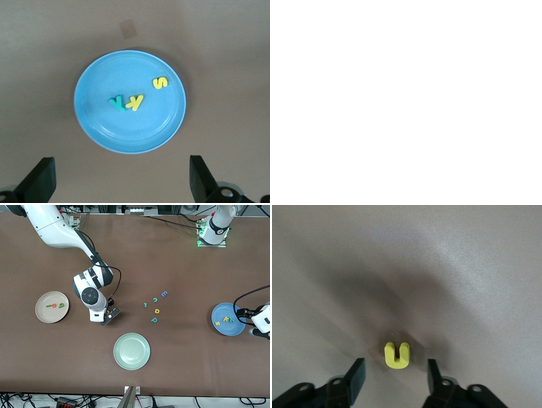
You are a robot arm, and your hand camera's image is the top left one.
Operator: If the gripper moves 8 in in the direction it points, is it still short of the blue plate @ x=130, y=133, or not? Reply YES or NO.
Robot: YES.
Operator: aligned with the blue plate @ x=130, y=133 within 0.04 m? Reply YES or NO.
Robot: NO.
